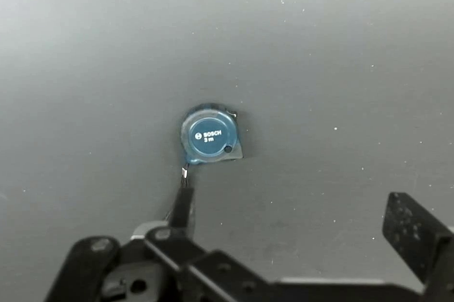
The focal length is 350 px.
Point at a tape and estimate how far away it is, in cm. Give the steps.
Position in the image: (210, 134)
Endpoints: (180, 137), (237, 129)
Size in pixels = sqrt((237 - 180)^2 + (137 - 129)^2) = 58 px
Real size: about 5.9 cm
Depth = focal length * real size / size in pixels = 350 * 5.9 / 58 = 35.6 cm
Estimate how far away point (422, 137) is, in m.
0.404
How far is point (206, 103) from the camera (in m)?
0.376
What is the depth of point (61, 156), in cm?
39.5
